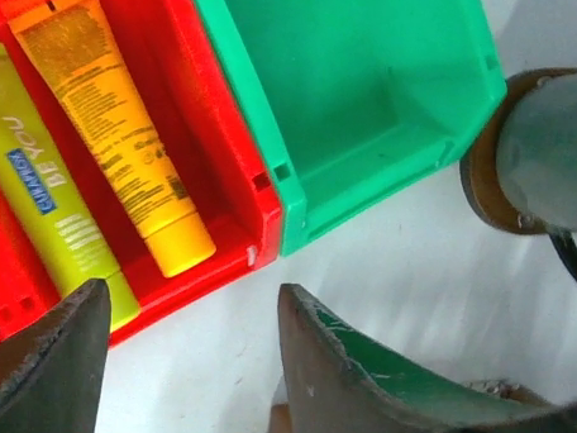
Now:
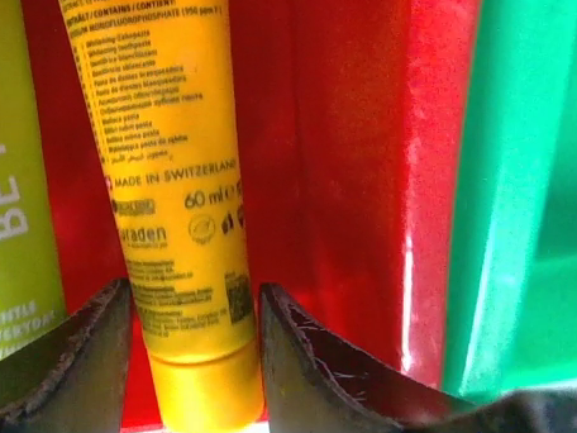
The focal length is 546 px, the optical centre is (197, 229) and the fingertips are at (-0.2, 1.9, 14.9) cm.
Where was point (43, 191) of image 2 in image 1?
[64, 165]
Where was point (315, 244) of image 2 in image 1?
[203, 153]
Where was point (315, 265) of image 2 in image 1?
[208, 162]
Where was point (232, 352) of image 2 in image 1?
[184, 215]
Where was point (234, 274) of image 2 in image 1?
[170, 176]
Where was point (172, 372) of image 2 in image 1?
[155, 236]
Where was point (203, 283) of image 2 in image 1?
[156, 182]
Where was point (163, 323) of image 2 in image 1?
[144, 210]
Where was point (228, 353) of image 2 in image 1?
[182, 216]
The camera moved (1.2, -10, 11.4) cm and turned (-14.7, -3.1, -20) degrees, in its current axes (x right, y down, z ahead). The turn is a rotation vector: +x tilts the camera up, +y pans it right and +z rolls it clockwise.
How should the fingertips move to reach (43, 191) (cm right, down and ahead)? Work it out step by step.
Match in image 1: (64, 165)
Lens distortion: small
With the camera's turn undone = (64, 165) rotated by (14.7, 3.1, 20) degrees = (143, -21)
Parallax in y = -21 - 191 = -212 px
Pixels from centre = -21 - 229 = -250 px
Depth = (focal length * move down - pixels from centre * move ahead) / parallax = (546 * (-10) - (-250) * 11.4) / (-212) = (-5460 - (-2850)) / (-212) = -2610 / (-212) = 12.3 cm
Right of the camera = (x - centre x) * depth / focal length = (43 - 197) * 12.3 / 546 = -3.5 cm
Down from the camera = (y - centre y) * depth / focal length = (191 - 229) * 12.3 / 546 = -0.9 cm
Offset = (right, down, depth) - fingertips = (-3.5, -0.9, 12.3) - (-0.2, 1.9, 14.9) = (-3.3, -2.8, -2.6) cm
Would the fingertips close on that exact spot? no
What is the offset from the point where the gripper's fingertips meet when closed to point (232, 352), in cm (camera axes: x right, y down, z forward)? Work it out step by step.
Match in image 1: (184, 215)
Lens distortion: small
With the camera's turn undone = (184, 215) rotated by (14.7, 3.1, 20) degrees = (244, 75)
Parallax in y = 75 - 352 = -277 px
Pixels from centre = 75 - 229 = -154 px
Depth = (focal length * move down - pixels from centre * move ahead) / parallax = (546 * (-10) - (-154) * 11.4) / (-277) = (-5460 - (-1755.6)) / (-277) = -3704.4 / (-277) = 13.4 cm
Right of the camera = (x - centre x) * depth / focal length = (232 - 197) * 13.4 / 546 = 0.9 cm
Down from the camera = (y - centre y) * depth / focal length = (352 - 229) * 13.4 / 546 = 3.0 cm
Offset = (right, down, depth) - fingertips = (0.9, 3.0, 13.4) - (-0.2, 1.9, 14.9) = (1.1, 1.1, -1.5) cm
Would the fingertips close on that exact spot? yes
